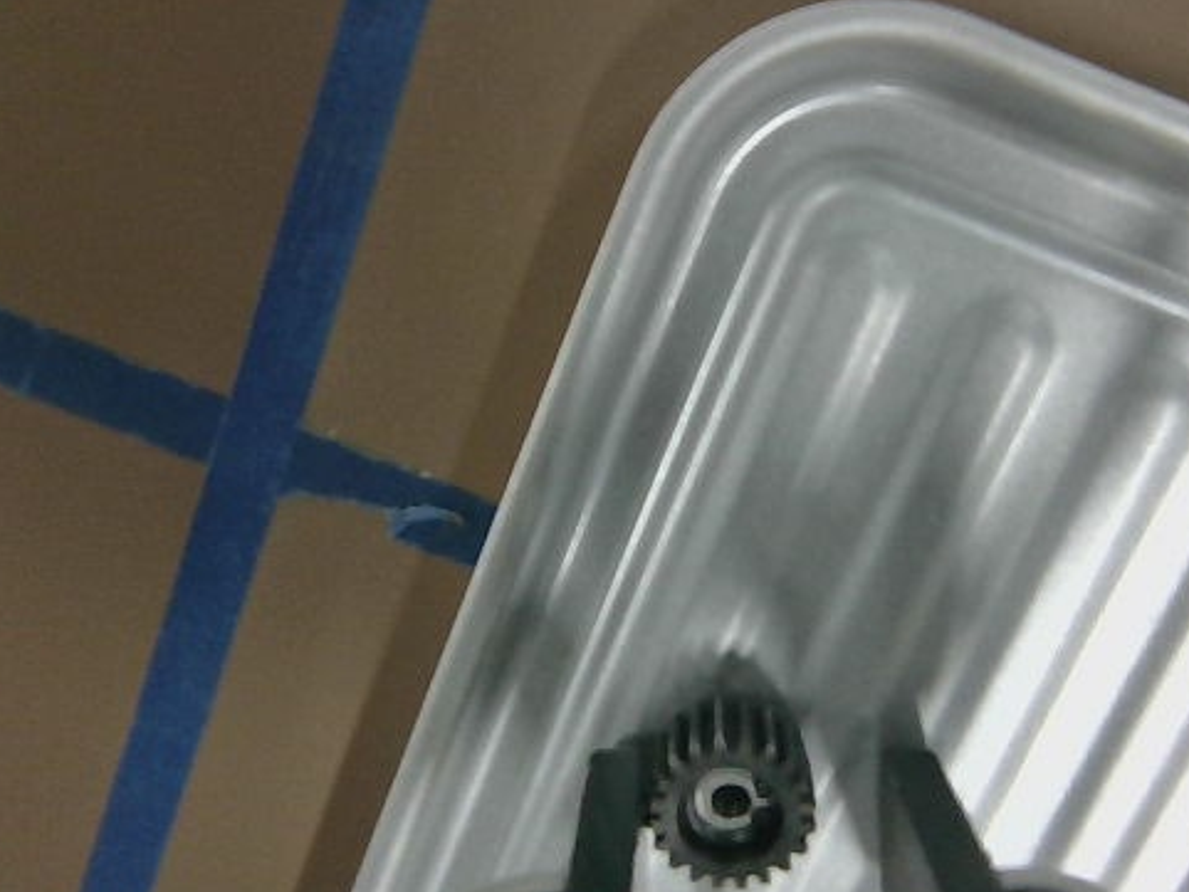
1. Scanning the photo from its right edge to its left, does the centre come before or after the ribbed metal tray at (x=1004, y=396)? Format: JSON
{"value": "after"}
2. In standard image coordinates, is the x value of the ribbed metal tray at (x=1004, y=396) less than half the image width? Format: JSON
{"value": "no"}
